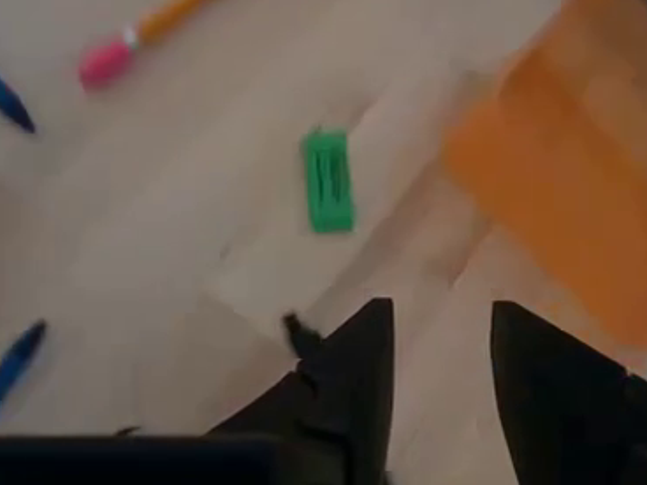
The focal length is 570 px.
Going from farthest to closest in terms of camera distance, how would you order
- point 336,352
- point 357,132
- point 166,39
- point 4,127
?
point 357,132 → point 166,39 → point 4,127 → point 336,352

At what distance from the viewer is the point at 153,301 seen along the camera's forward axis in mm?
251

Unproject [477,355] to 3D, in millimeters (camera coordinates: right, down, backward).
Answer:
(81, 59, -292)

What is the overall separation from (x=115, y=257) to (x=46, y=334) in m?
0.04

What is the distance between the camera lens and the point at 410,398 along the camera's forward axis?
0.912 feet

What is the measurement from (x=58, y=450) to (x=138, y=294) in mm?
220

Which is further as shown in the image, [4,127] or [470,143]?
[470,143]

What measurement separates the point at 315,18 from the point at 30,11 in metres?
0.13

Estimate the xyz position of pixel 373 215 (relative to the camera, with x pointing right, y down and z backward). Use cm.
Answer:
(2.6, -1.4, -28.7)

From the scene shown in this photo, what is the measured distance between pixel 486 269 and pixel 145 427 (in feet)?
0.59

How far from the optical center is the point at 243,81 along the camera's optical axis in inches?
10.93

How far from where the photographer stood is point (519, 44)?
334 millimetres

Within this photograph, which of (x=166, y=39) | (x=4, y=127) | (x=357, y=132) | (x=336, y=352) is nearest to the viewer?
(x=336, y=352)

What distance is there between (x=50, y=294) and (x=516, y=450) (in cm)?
20.6

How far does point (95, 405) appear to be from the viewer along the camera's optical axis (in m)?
0.24

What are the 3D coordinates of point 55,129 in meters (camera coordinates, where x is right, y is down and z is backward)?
(-0.110, -0.047, -0.250)

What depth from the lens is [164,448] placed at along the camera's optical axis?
0.124 feet

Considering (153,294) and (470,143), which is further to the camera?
(470,143)

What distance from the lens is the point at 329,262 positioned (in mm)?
276

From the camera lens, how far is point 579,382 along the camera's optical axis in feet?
0.22

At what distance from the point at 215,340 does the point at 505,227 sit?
0.16 metres

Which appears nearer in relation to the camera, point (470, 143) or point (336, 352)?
point (336, 352)

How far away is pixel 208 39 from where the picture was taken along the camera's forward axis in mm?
275
